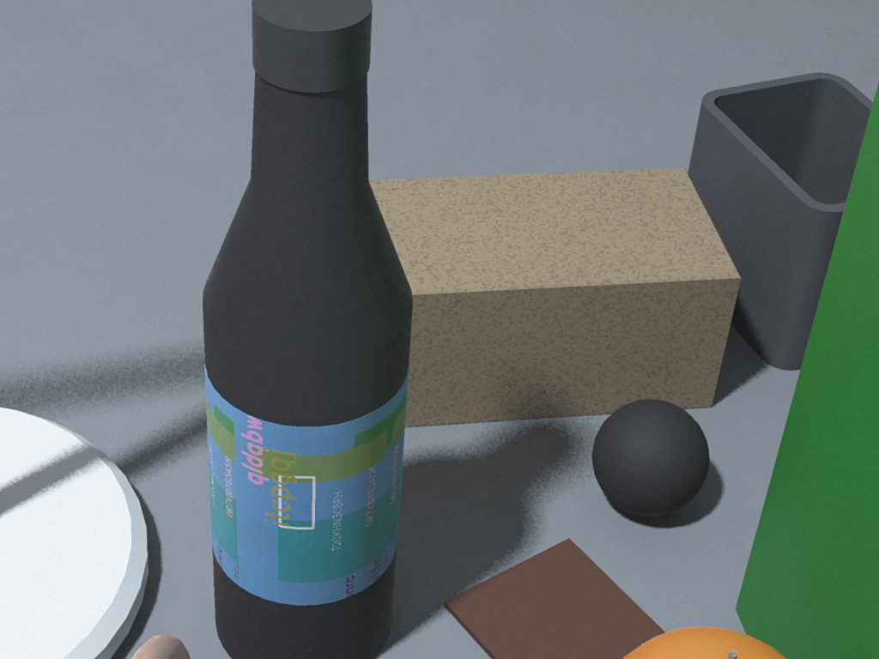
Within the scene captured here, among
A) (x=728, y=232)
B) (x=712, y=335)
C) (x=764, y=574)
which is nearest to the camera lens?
(x=764, y=574)

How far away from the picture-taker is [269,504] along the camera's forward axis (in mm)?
462

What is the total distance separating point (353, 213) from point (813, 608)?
19.3 cm

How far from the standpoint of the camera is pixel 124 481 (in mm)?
560

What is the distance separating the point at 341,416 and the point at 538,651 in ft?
0.441

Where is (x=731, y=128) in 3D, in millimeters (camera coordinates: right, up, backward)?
(120, 83, -648)

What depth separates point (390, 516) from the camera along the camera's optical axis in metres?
0.487

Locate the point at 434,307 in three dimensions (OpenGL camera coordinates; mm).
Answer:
(-2, 8, -577)

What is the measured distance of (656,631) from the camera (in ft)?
1.764

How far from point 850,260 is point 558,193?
20.0 cm

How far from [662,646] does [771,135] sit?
306mm

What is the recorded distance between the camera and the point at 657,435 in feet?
1.831

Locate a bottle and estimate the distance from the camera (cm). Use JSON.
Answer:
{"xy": [306, 357], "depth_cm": 42.6}

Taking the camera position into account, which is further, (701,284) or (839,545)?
(701,284)

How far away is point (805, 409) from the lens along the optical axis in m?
0.480

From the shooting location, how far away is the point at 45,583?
0.517m

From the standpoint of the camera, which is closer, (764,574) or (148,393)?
(764,574)

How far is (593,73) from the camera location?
0.839 metres

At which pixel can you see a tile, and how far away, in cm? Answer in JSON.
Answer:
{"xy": [553, 610], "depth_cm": 54.2}
